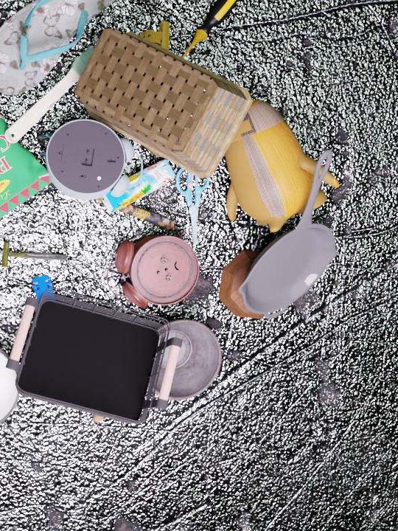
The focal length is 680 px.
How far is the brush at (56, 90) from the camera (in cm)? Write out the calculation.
Edges: (93, 51), (6, 139)
Real size across the view ~ 19.3 cm
Size in pixels = sqrt((93 - 6)**2 + (139 - 51)**2) = 124 px
Distance from the camera = focal length * real size / size in pixels = 680 * 19.3 / 124 = 105.8 cm
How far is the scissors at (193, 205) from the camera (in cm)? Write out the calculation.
Edges: (208, 177), (194, 246)
Real size across the view ~ 12.3 cm
Size in pixels = sqrt((208 - 194)**2 + (246 - 177)**2) = 70 px
Distance from the camera = focal length * real size / size in pixels = 680 * 12.3 / 70 = 119.5 cm
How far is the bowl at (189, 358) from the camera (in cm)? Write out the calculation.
Edges: (187, 319), (187, 399)
Real size across the view ~ 14.1 cm
Size in pixels = 399 - 319 = 80 px
Distance from the camera = focal length * real size / size in pixels = 680 * 14.1 / 80 = 119.8 cm
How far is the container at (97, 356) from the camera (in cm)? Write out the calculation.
Edges: (16, 337), (160, 375)
Real size across the view ~ 23.1 cm
Size in pixels = sqrt((160 - 16)**2 + (375 - 337)**2) = 149 px
Distance from the camera = focal length * real size / size in pixels = 680 * 23.1 / 149 = 105.4 cm
